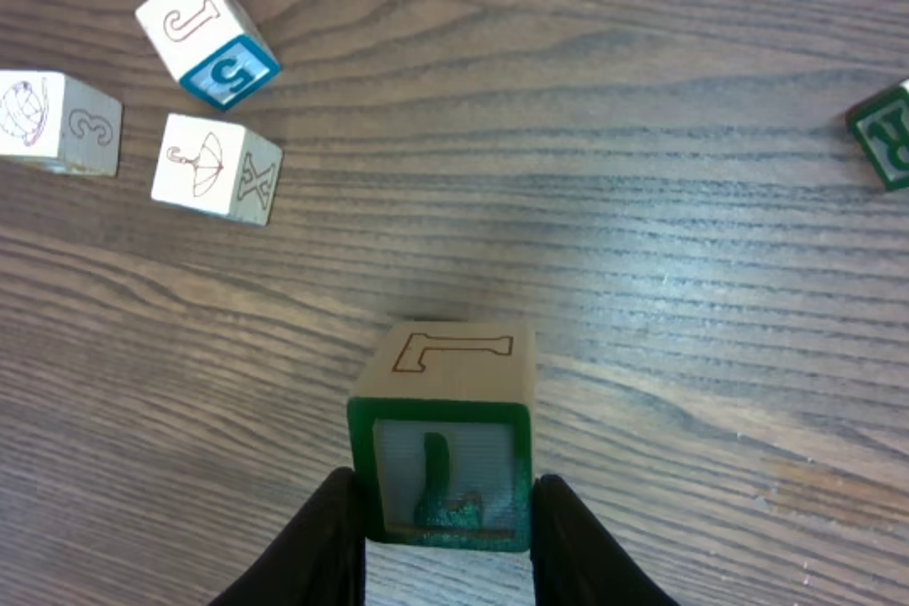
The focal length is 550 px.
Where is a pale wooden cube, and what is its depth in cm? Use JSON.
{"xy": [219, 162], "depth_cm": 18.2}
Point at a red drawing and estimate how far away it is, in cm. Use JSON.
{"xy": [421, 344], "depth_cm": 11.0}
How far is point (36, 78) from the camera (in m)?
0.19
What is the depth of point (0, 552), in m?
0.22
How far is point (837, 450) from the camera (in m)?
0.18
